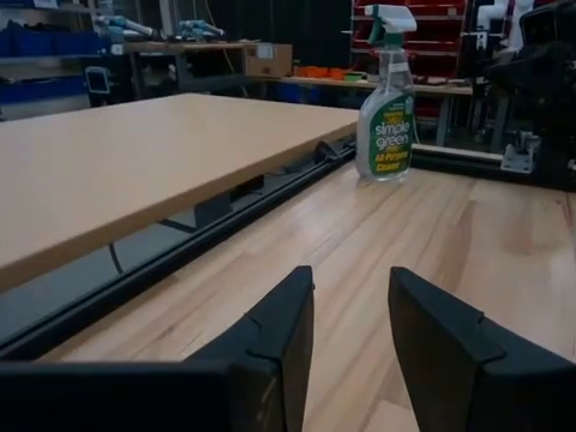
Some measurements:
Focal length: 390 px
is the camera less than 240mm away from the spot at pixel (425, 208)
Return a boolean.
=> false
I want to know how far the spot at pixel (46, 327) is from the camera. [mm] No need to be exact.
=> Approximately 337mm.
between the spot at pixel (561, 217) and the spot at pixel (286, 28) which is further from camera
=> My answer is the spot at pixel (286, 28).
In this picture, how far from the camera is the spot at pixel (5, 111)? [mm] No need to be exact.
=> Close to 2929mm.
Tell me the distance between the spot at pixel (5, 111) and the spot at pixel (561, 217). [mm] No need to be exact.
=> About 3464mm.
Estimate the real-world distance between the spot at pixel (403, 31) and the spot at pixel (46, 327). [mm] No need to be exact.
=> Roughly 610mm in a straight line.
